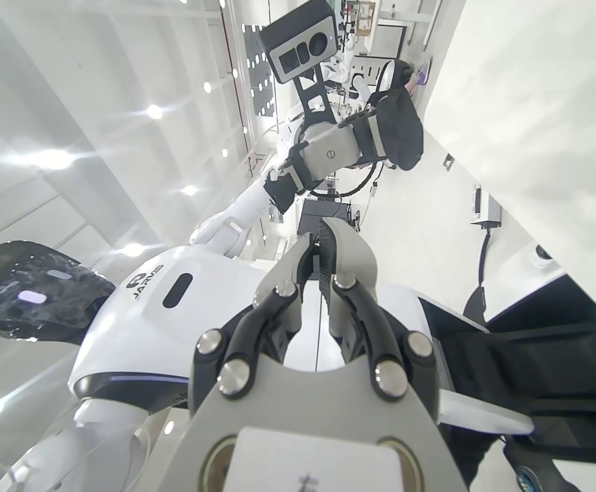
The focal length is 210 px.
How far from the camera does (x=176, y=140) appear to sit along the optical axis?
4890 mm

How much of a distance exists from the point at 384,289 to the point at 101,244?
5463mm

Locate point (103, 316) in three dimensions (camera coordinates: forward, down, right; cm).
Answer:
(35.9, 14.8, -36.7)

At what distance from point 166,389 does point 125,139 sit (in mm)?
5398

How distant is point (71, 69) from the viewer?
10.618ft

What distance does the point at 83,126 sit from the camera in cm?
344.9

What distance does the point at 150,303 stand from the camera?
34.9 centimetres

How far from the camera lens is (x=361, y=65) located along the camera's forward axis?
8.791ft

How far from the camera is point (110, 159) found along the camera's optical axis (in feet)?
12.505

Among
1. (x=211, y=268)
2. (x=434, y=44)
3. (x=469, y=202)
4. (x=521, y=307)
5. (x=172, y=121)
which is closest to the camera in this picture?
(x=211, y=268)

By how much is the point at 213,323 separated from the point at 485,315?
0.813 meters

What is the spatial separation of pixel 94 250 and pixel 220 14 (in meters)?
6.450

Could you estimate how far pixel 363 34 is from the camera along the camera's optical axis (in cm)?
228.5

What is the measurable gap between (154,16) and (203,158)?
2.800m

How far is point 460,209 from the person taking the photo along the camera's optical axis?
1.418m

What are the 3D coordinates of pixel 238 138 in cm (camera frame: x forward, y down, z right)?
(673.0, -298.1, -251.3)

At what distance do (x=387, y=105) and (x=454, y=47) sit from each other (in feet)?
1.723

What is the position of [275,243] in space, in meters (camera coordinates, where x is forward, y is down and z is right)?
(6.606, 0.418, -1.264)

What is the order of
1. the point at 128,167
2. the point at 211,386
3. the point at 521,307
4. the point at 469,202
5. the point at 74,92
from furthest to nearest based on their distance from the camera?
the point at 128,167, the point at 74,92, the point at 469,202, the point at 521,307, the point at 211,386

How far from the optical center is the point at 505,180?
0.316m

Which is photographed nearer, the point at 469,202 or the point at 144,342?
the point at 144,342

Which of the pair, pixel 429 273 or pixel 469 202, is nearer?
pixel 469 202

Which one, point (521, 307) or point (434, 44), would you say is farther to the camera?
point (434, 44)
